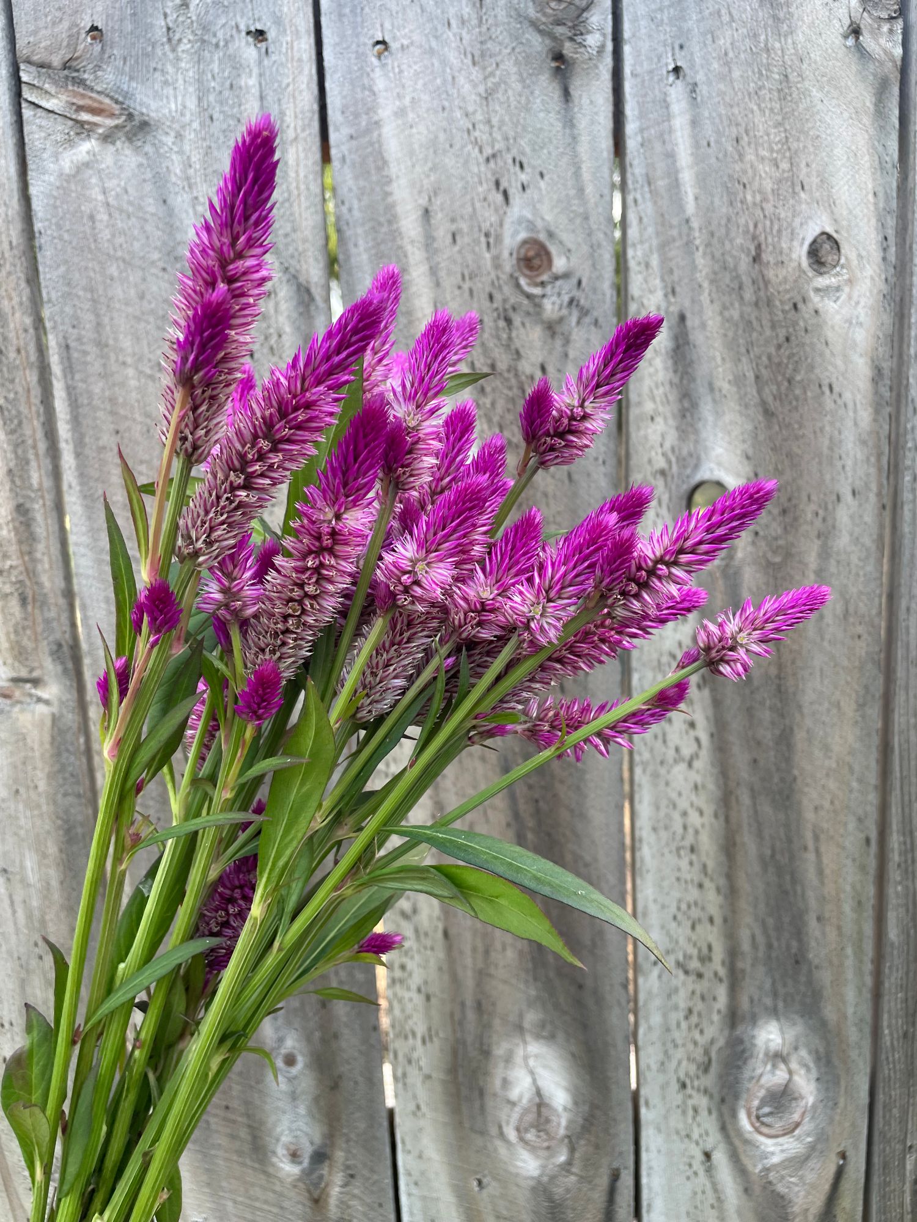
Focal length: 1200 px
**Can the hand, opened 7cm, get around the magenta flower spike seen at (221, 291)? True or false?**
True.

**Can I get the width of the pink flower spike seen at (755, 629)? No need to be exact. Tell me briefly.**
The pink flower spike seen at (755, 629): about 2cm.

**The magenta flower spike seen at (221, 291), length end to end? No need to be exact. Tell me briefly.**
I'd say 11cm.

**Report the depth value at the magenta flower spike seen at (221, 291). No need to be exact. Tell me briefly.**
38cm or so.

